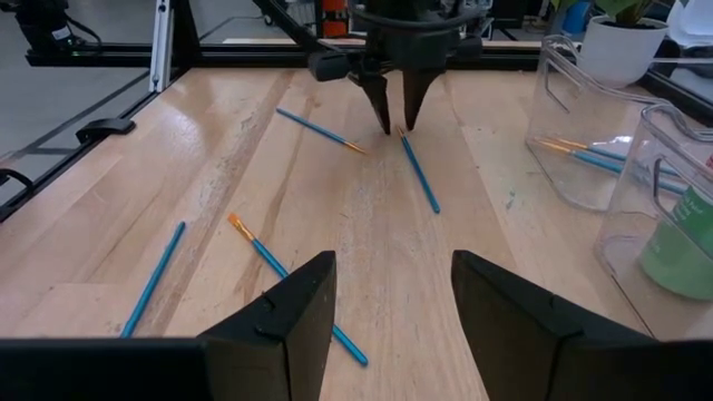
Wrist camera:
Q1. Compute the lateral displacement of the thin blue paintbrush located at (234, 218) from the center of the fingertips.
A. 12 centimetres to the left B. 12 centimetres to the right
A1. A

Q2. gripper pushed 30 centimetres where it points... still short of the thin blue paintbrush located at (234, 218)?
A. Yes B. No
A2. B

